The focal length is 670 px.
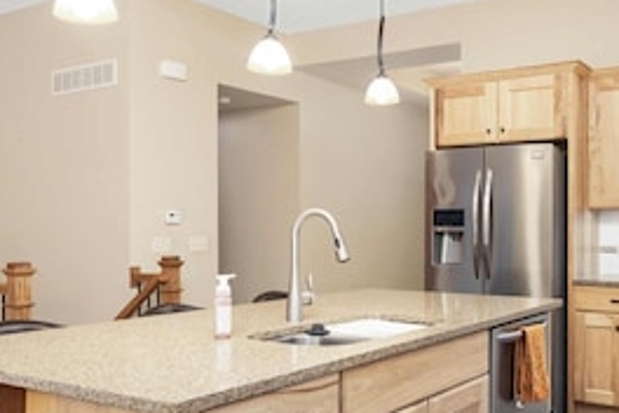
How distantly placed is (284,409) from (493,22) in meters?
4.24

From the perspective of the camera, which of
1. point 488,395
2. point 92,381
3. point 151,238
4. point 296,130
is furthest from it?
point 296,130

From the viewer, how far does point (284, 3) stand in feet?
17.9

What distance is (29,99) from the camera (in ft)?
19.3

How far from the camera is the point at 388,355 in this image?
6.20 feet

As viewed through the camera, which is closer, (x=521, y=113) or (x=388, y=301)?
(x=388, y=301)

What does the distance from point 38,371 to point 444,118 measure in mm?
3780

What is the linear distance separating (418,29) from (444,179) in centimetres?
149

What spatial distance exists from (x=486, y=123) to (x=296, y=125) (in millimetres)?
2145

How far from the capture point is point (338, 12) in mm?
5679

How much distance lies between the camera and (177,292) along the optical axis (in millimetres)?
4303

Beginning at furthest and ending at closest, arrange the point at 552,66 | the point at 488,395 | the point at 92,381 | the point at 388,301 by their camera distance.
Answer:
1. the point at 552,66
2. the point at 388,301
3. the point at 488,395
4. the point at 92,381

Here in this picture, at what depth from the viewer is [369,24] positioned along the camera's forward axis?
19.1 feet

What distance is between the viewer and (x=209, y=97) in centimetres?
566

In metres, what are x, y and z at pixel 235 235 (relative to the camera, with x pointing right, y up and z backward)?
(-0.67, -0.30, -6.79)

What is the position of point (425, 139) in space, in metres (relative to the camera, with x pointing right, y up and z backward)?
(1.44, 0.80, -7.95)

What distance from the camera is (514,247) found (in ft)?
14.1

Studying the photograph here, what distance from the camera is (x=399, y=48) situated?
5574 millimetres

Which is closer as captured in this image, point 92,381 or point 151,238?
point 92,381

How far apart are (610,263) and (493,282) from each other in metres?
0.94

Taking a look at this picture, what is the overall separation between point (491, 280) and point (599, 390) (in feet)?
3.27

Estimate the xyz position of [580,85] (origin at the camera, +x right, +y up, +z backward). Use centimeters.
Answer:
(184, 82, -430)

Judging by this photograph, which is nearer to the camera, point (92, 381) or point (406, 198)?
point (92, 381)
